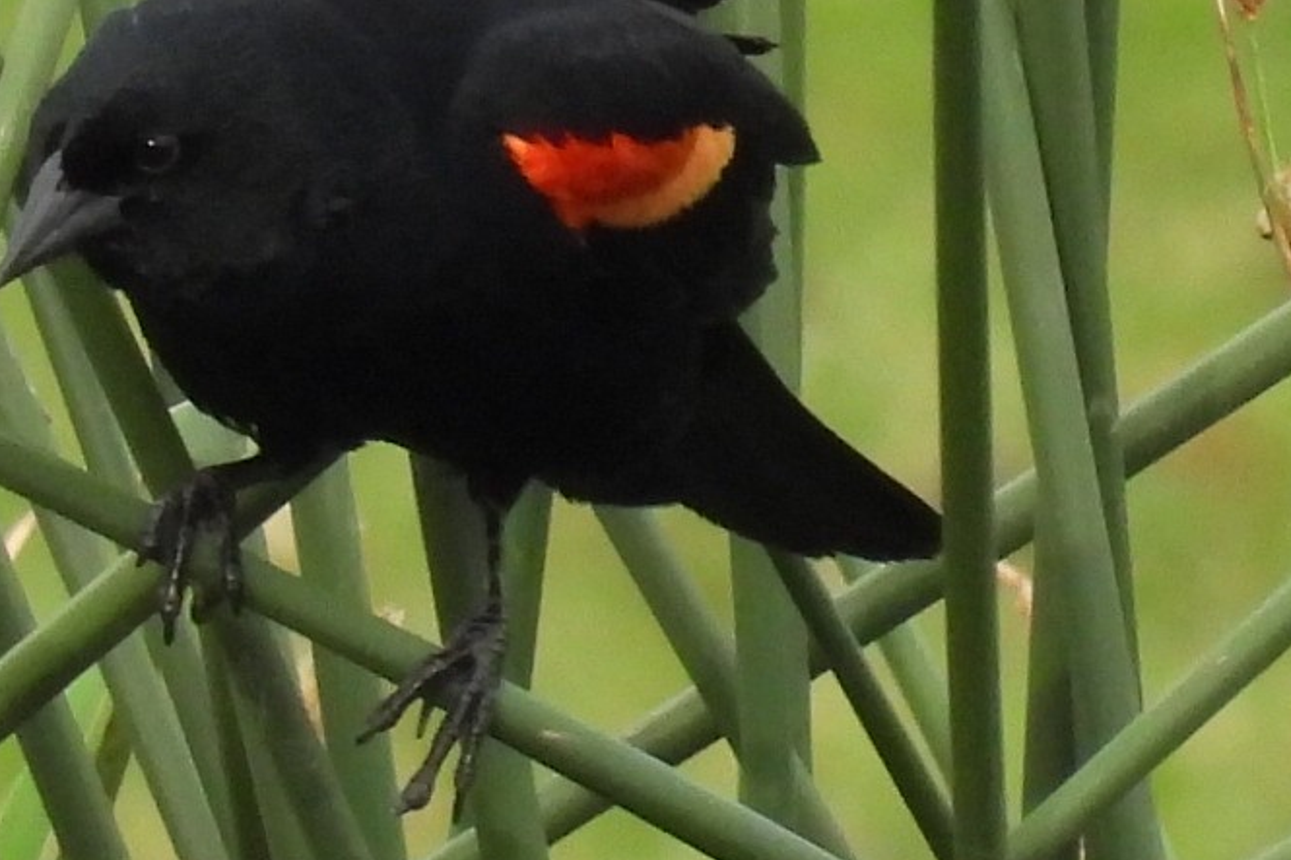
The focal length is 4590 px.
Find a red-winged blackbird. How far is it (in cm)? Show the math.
Location: (453, 237)
Opposite edges: (86, 47), (936, 517)
Apparent size = sqrt((936 - 86)^2 + (517 - 47)^2) = 971 px
Physical size ≈ 17.5 cm
Depth = focal length * physical size / apparent size = 4590 * 17.5 / 971 = 82.7 cm
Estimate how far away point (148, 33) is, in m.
0.787
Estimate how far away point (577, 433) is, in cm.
83.7
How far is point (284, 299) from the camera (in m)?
0.796
